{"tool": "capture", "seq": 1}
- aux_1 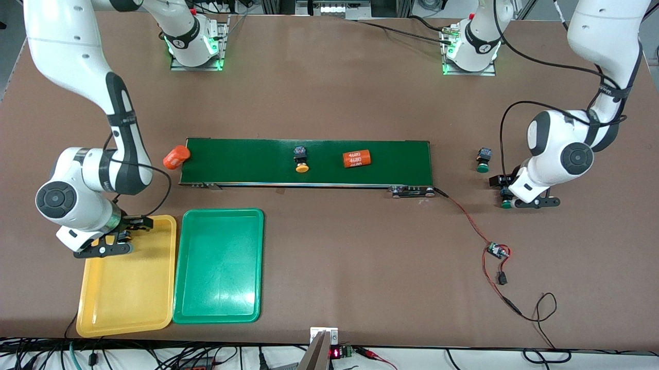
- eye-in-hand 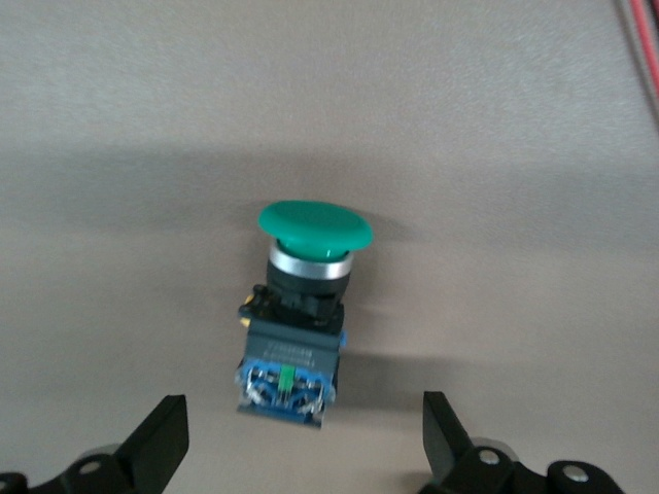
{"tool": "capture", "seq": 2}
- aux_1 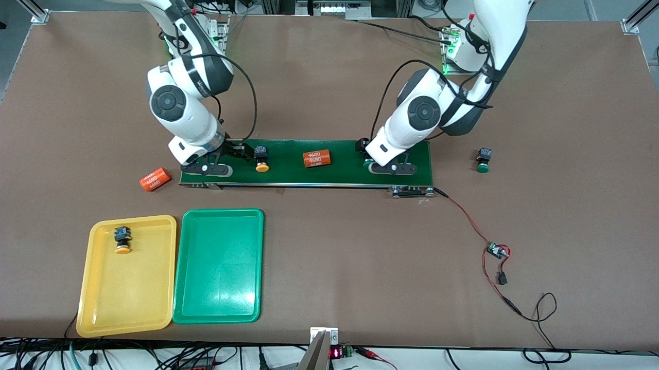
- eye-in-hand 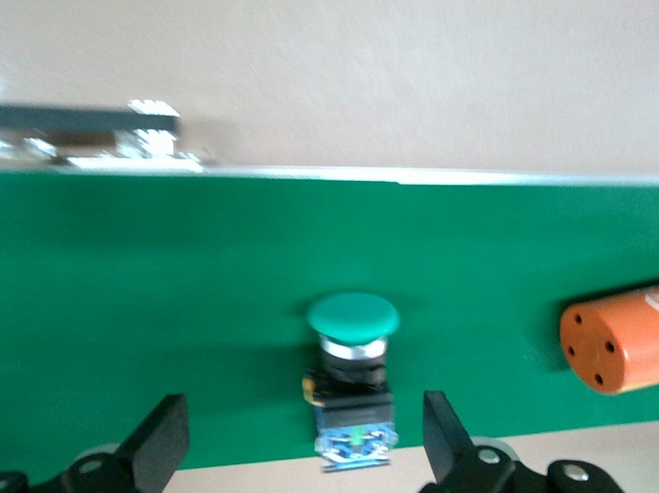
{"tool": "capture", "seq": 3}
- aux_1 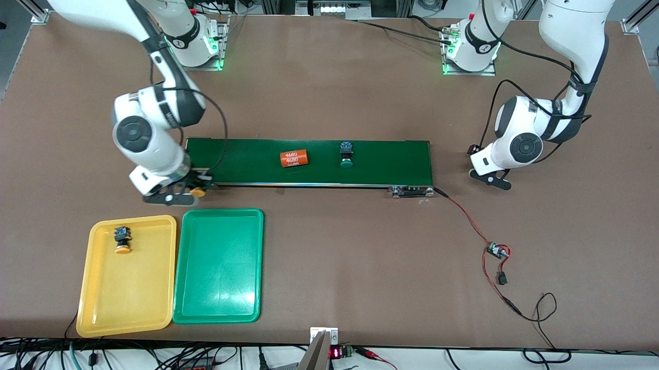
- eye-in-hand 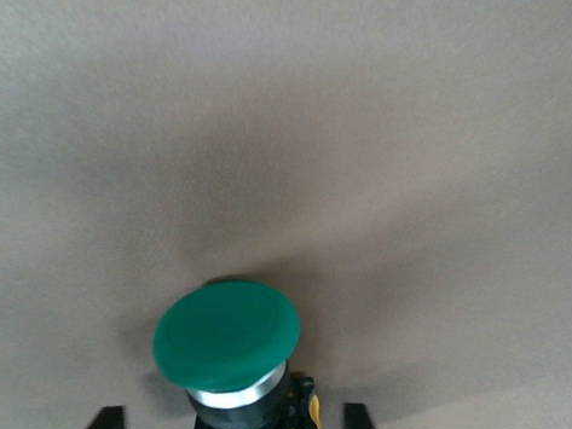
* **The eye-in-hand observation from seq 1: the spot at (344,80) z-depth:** 14cm
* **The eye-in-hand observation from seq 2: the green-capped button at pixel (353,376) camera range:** 19cm
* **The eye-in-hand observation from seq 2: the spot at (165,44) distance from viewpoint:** 21cm
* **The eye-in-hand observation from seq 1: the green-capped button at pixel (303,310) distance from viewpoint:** 14cm
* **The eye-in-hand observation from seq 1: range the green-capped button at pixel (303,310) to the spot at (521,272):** 9cm
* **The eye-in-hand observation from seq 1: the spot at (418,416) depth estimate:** 18cm
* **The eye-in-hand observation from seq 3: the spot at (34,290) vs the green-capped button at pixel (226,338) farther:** the spot at (34,290)
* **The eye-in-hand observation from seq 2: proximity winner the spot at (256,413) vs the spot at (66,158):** the spot at (66,158)
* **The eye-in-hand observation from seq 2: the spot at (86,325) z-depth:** 18cm
